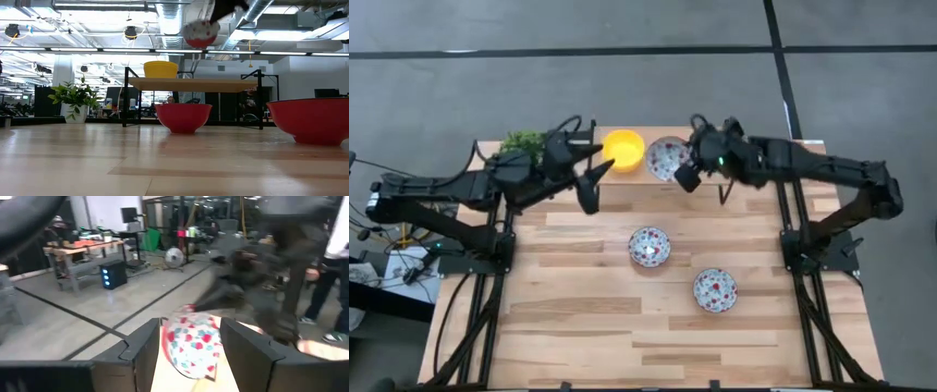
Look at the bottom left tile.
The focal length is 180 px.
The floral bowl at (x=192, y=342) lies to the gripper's right.
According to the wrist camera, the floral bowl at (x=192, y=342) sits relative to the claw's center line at 12.0 centimetres down.
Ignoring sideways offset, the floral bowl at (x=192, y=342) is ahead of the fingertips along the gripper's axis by 15.6 centimetres.
